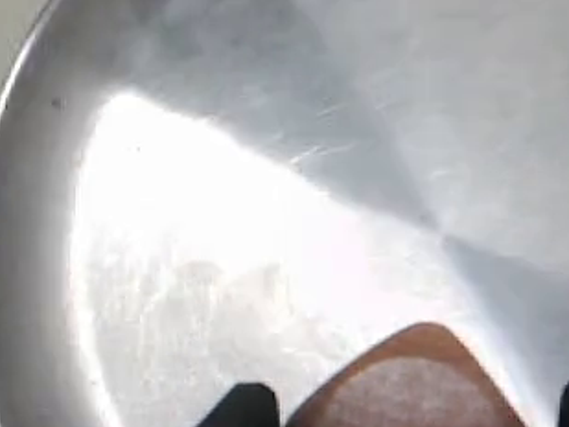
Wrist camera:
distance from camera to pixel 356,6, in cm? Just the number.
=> 27.4
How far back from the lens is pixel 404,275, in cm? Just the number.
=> 25.6
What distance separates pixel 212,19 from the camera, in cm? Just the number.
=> 27.7
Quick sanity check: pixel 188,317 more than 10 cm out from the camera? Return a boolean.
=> True
